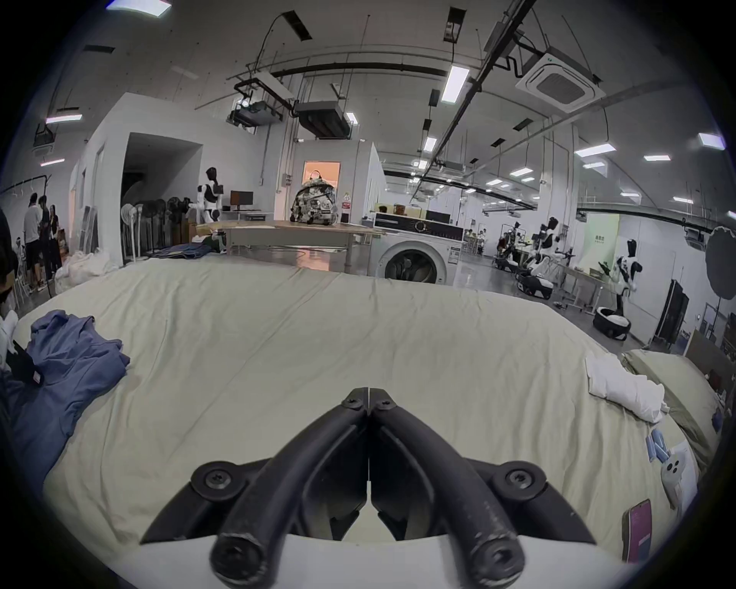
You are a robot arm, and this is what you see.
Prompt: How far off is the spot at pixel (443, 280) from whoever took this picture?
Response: 140.3cm

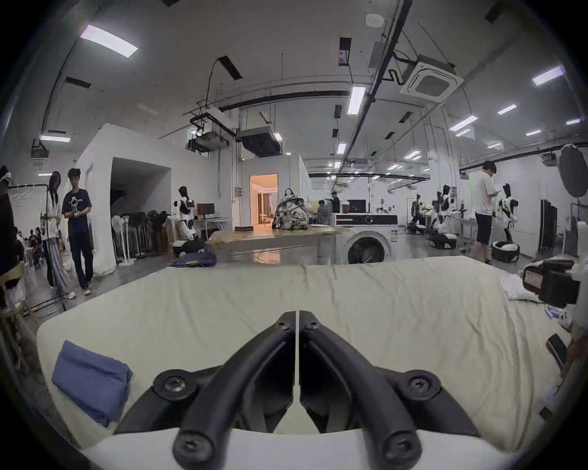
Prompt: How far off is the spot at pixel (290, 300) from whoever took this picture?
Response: 57.4cm

